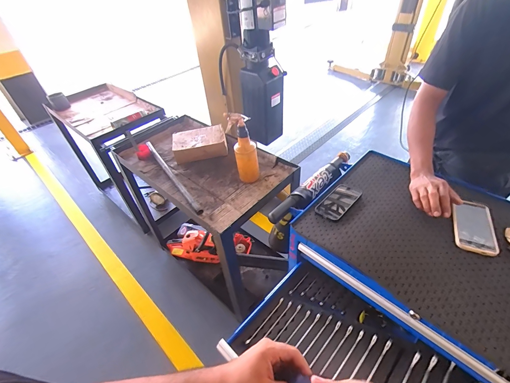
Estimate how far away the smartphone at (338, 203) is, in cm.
76.3
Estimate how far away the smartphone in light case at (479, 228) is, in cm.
66.8
